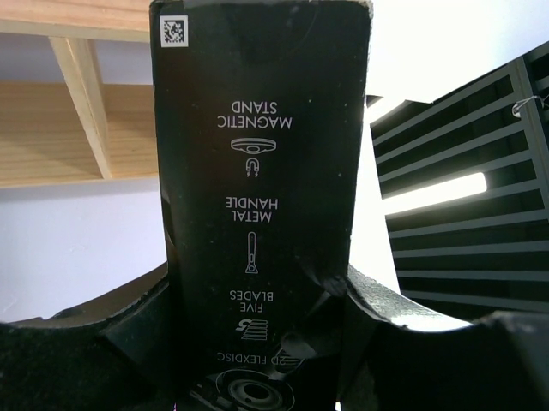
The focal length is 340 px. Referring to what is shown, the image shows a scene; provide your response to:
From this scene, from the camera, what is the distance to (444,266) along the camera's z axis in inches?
79.25

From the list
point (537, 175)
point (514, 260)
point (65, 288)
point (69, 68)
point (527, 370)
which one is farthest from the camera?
point (514, 260)

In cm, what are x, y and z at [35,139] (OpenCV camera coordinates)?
(-42.5, -12.6, 59.7)

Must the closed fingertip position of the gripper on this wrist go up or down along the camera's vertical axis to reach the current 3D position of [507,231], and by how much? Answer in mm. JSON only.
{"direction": "down", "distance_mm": 95}

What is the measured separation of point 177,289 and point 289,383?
46 millimetres

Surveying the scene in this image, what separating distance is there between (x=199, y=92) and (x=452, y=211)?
2108 mm

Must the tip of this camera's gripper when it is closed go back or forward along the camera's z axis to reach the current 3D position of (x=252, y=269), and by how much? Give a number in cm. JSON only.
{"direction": "back", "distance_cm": 5.5}

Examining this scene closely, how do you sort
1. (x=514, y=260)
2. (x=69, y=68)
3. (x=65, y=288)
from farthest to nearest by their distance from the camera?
1. (x=514, y=260)
2. (x=65, y=288)
3. (x=69, y=68)

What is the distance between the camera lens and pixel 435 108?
1.942m

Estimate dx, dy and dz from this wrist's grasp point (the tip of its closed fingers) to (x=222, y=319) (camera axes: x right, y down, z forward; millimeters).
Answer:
(-10, 15, -52)

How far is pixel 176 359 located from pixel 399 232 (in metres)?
2.405

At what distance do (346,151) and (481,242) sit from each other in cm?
202.6

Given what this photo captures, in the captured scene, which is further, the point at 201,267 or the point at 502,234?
the point at 502,234

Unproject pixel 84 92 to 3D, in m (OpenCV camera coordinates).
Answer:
(-0.209, -0.129, 0.371)

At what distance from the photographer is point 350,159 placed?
8.7cm

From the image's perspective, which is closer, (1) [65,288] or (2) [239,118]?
(2) [239,118]

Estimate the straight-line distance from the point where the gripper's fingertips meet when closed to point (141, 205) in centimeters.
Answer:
66.4

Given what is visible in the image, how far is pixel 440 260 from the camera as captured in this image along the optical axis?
6.666 ft

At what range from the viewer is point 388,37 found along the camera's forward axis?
0.772 metres

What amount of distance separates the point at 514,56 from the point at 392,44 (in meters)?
0.370

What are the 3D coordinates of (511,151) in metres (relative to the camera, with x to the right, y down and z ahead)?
(1.143, -0.278, 1.594)

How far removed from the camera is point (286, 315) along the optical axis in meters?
0.097

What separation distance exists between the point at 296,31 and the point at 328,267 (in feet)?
0.200

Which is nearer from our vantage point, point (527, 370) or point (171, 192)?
point (527, 370)

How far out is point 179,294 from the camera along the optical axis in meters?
0.087

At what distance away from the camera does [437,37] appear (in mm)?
787

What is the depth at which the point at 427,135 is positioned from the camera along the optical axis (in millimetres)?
2004
